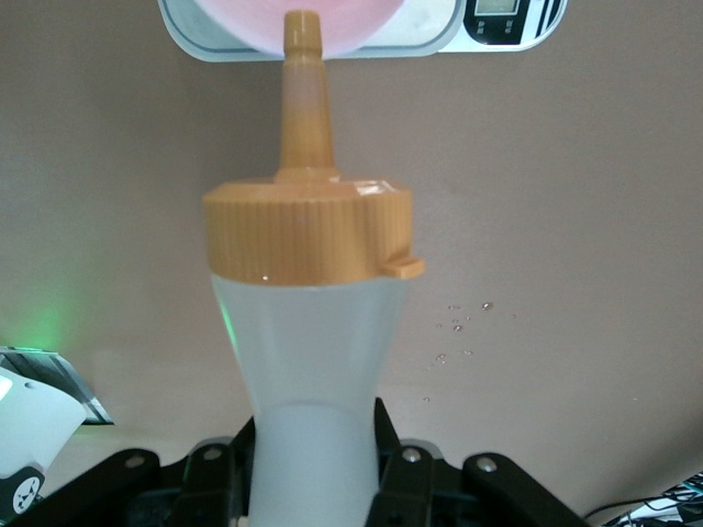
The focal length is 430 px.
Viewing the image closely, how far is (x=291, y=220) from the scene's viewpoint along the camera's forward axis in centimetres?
8.2

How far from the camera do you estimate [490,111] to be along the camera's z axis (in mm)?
272

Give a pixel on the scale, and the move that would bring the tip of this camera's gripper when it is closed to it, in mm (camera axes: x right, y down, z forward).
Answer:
[426, 24], offset (46, -178, 42)

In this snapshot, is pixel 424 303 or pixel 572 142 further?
pixel 424 303

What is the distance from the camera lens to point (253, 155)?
300 mm

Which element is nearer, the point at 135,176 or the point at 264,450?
the point at 264,450

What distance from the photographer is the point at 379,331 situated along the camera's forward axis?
1.074ft

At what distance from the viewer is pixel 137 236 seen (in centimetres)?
35.8

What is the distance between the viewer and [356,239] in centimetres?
8.7

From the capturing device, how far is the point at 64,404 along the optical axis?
20.96 inches

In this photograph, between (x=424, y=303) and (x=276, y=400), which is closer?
(x=276, y=400)

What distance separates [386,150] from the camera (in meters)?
0.295

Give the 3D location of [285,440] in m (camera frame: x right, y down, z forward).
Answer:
(-0.016, 0.041, 0.100)

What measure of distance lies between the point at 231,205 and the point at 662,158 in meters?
0.323

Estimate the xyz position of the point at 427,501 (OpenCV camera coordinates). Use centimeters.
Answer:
(1.6, 5.2, 9.2)

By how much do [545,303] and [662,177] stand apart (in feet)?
0.483

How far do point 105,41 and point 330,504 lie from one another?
0.279 metres

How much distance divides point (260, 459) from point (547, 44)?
0.854ft
